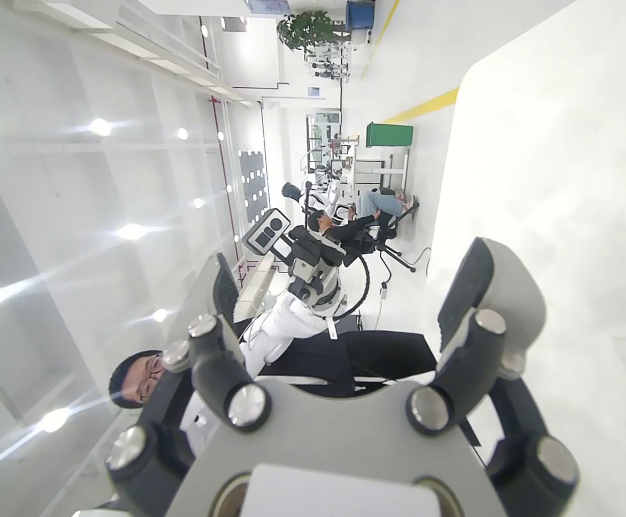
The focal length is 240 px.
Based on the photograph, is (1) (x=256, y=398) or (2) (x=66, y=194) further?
(2) (x=66, y=194)

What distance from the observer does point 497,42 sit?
3.562 ft

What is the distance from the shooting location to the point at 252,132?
6358 mm

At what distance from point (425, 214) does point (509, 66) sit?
6.441ft

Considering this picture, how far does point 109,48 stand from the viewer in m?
3.79

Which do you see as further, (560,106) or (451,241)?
(451,241)

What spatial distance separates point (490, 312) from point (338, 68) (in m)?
6.68

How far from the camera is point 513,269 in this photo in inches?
2.97

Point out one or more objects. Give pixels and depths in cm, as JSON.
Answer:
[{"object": "bin", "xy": [389, 134], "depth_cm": 226.4}]

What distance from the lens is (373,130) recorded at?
2232 mm

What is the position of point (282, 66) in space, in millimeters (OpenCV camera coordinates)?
(-732, -4781, 5625)

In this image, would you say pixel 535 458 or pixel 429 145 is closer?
pixel 535 458

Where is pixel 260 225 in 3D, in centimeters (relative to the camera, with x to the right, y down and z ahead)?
(-7.2, -4.9, 34.6)

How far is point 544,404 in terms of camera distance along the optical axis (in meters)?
0.26

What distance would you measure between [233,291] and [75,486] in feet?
18.32

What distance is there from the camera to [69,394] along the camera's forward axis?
3.67 m

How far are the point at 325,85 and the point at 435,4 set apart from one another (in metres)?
4.69

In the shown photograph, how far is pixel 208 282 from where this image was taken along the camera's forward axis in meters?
0.11
